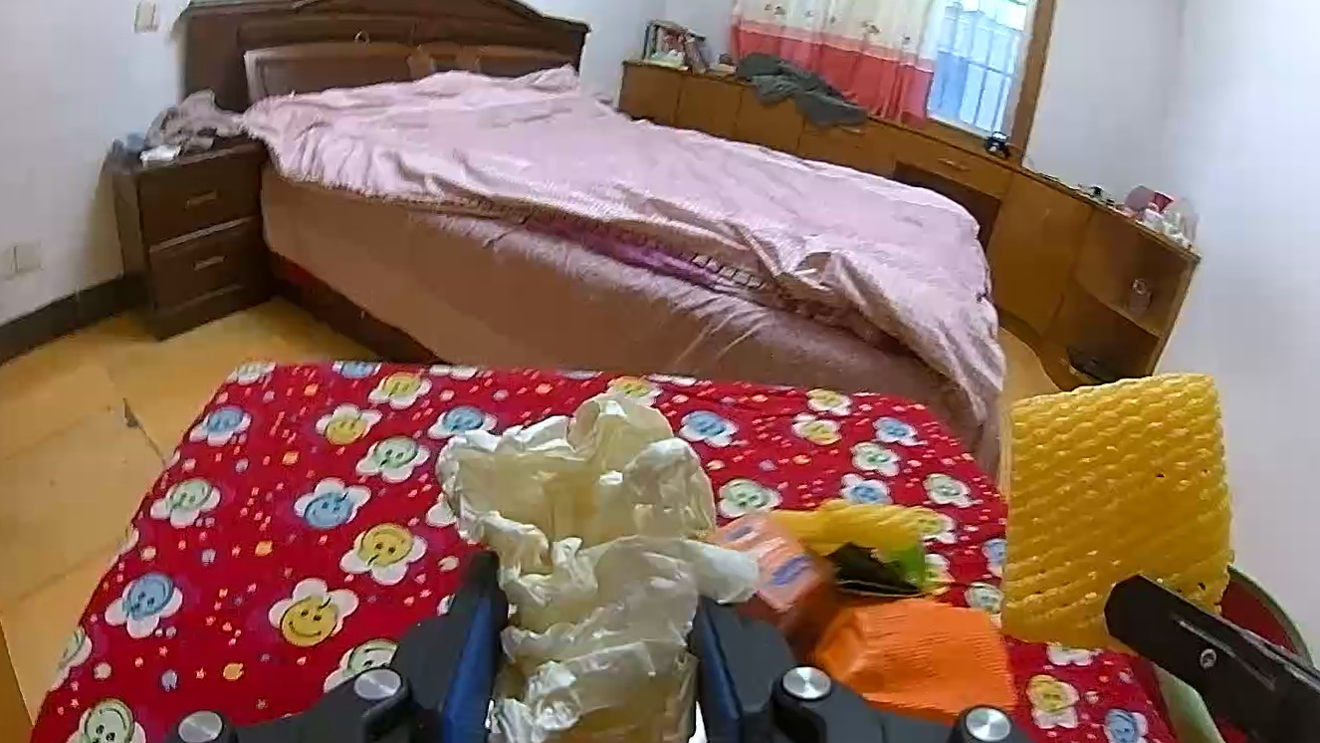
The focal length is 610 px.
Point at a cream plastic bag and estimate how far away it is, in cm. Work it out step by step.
Position in the image: (594, 510)
Opposite edges: (511, 618), (755, 572)
Span in pixels = sqrt((755 - 511)^2 + (618 - 572)^2) = 248 px
True span ≈ 4.2 cm
Distance = focal length * true span / span in pixels = 610 * 4.2 / 248 = 10.3 cm
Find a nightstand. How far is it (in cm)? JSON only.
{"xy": [190, 213], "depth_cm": 136.2}
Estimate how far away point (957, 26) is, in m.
2.558
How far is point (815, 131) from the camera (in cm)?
285.6
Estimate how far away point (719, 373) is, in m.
0.957
